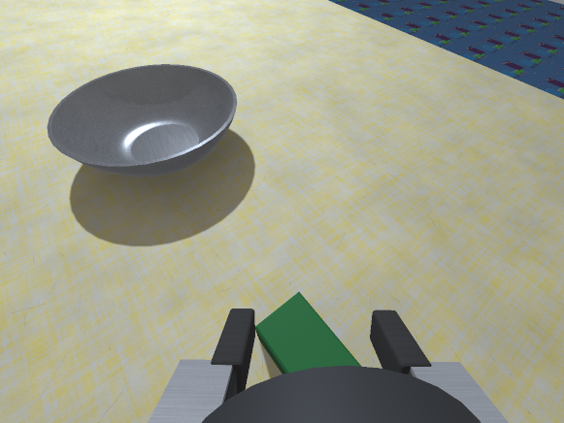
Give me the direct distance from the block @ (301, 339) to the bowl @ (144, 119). Approx. 0.270 metres.
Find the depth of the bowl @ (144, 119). Approx. 0.282 metres.
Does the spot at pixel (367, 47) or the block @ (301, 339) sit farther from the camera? The spot at pixel (367, 47).
